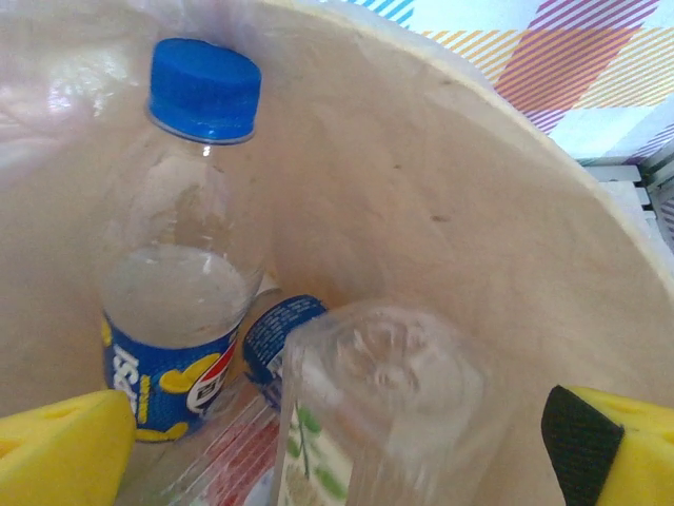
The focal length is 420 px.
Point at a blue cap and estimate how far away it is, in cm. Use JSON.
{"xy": [204, 84], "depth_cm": 10.5}
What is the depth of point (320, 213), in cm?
18.5
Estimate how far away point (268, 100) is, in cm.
13.3
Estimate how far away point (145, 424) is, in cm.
17.7
